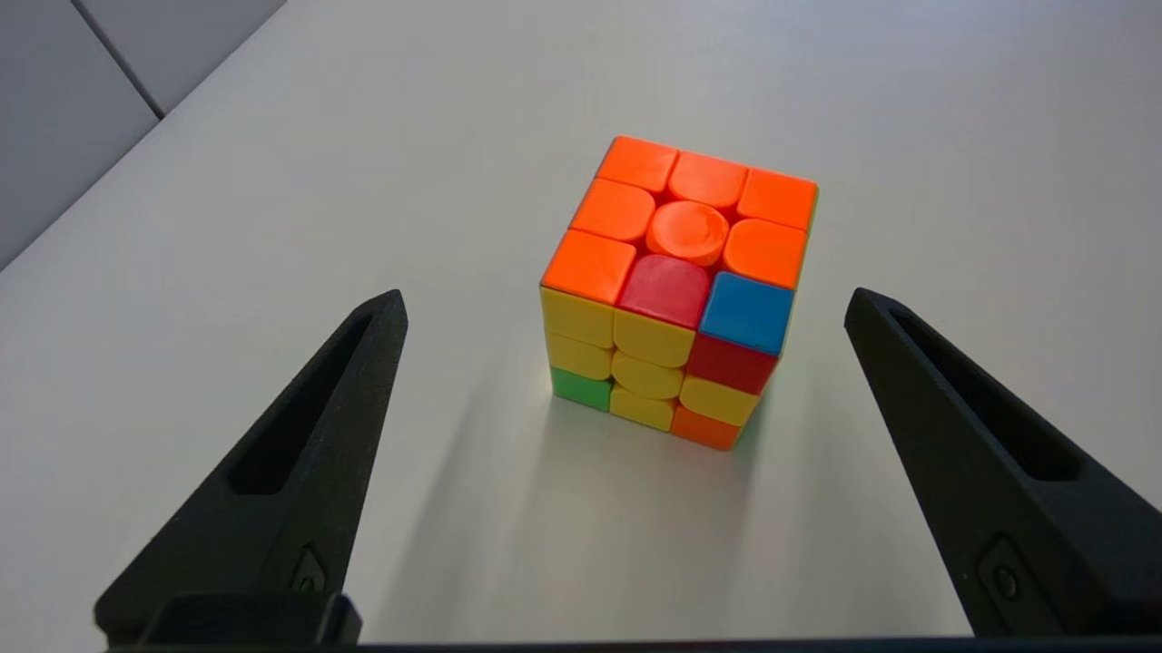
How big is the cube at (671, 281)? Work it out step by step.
Real size ≈ 7.8 cm
Edges: (637, 421), (703, 154)
Size in pixels = sqrt((703 - 637)^2 + (421 - 154)^2) = 275 px
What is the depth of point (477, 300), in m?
0.21
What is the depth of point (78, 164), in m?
0.24
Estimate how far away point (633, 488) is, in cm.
17.1
